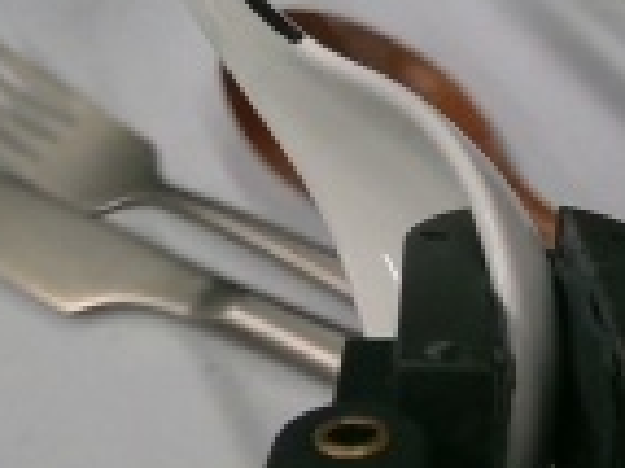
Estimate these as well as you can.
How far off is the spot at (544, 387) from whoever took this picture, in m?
Approx. 0.088 m
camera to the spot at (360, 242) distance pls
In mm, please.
Approx. 113 mm
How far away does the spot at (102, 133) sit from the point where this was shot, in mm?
Approx. 227 mm
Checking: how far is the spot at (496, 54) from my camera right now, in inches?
Approx. 8.6 in
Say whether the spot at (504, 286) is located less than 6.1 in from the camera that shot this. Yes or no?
Yes
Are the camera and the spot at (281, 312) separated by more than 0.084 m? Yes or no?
Yes
